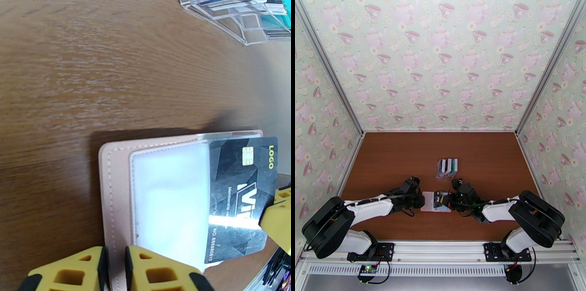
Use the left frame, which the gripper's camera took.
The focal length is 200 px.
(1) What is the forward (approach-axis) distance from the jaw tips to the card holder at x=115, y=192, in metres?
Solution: About 0.010 m
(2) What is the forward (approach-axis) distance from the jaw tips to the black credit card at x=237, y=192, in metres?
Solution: About 0.024 m
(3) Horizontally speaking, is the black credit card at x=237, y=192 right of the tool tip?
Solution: Yes
